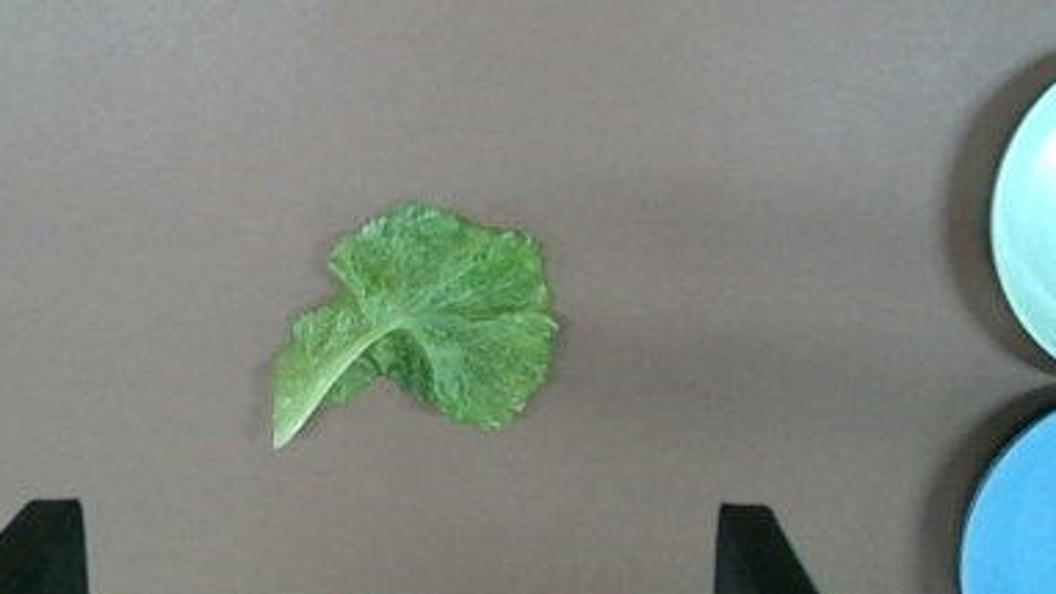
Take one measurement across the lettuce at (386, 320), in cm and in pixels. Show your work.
Real span: about 14.1 cm
Edges: (293, 328), (549, 307)
Span in the image = sqrt((549 - 293)^2 + (328 - 307)^2) = 257 px
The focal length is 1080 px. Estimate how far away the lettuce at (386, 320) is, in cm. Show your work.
Distance = focal length * real span / span in the image = 1080 * 14.1 / 257 = 59.3 cm
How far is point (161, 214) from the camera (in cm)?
58.2
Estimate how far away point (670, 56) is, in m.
0.595
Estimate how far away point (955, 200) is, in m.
0.612
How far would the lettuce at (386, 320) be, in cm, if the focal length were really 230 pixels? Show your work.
Distance = focal length * real span / span in the image = 230 * 14.1 / 257 = 12.6 cm
